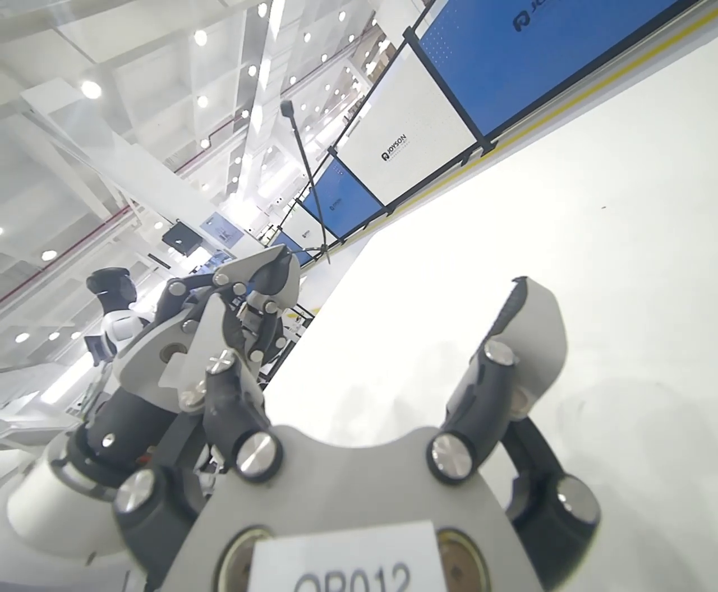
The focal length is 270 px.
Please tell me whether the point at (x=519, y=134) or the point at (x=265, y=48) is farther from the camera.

point at (x=265, y=48)

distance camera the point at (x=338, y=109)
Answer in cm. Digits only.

654

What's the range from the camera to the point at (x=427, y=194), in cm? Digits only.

250

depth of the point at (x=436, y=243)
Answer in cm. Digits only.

41

